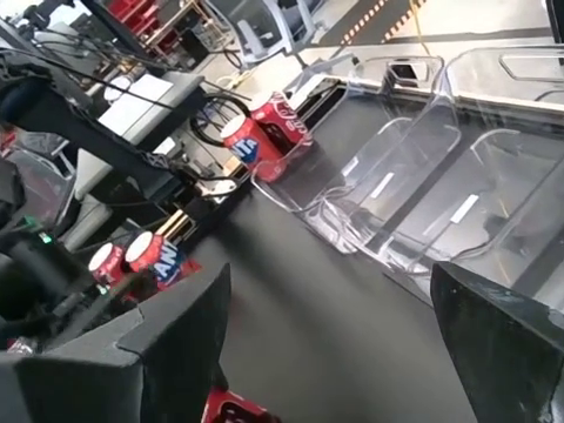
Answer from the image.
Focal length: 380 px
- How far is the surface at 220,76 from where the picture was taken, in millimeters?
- 4648 millimeters.
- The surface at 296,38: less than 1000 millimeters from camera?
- No.
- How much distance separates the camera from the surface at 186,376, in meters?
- 0.078 meters.
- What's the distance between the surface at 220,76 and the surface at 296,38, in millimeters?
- 2183 millimeters.
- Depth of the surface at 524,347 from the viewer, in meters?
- 0.069 meters.
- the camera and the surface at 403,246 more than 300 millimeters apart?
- Yes.
